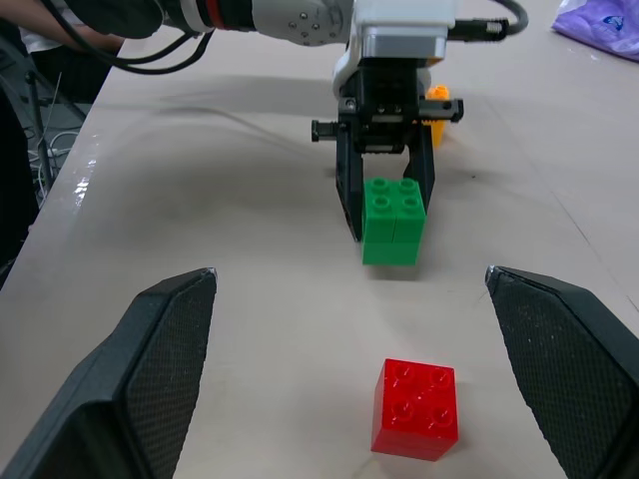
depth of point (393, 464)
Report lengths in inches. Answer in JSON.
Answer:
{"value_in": 6.8}
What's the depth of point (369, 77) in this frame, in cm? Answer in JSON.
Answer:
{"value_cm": 24.2}
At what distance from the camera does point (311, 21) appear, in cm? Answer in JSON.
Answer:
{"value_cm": 27.3}
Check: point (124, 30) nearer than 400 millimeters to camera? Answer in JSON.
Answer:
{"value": true}
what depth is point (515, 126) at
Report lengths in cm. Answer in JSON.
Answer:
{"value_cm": 35.7}
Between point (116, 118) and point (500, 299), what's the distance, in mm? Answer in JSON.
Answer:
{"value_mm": 358}
